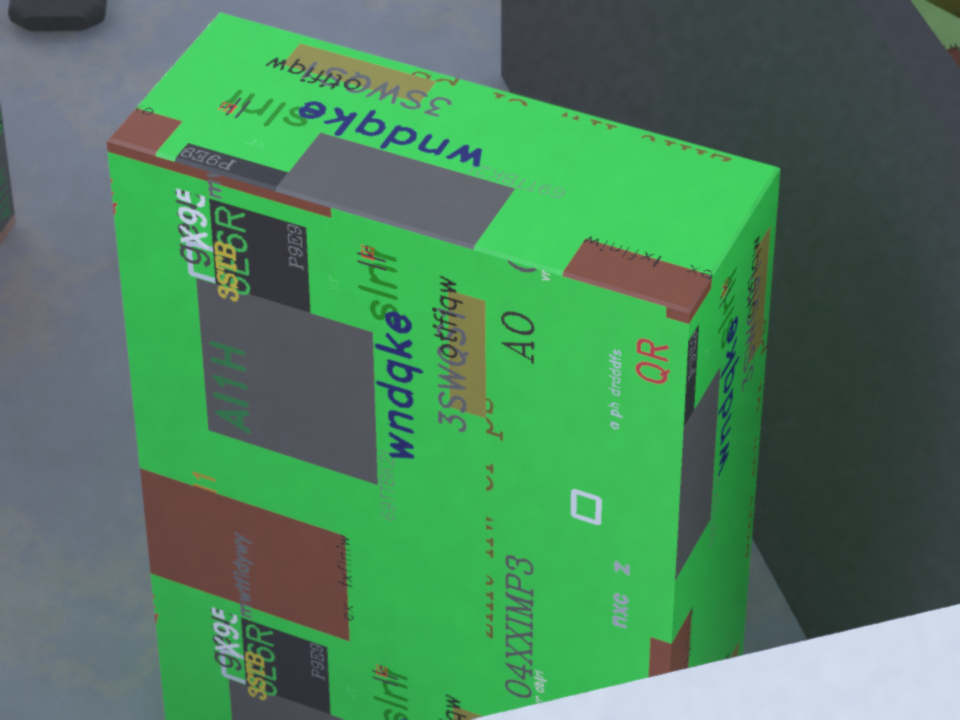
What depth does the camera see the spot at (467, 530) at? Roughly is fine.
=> 79 cm
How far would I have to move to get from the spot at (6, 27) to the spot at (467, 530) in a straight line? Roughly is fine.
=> 42 cm
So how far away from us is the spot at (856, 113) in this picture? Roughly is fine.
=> 80 cm
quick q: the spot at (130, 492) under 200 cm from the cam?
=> yes
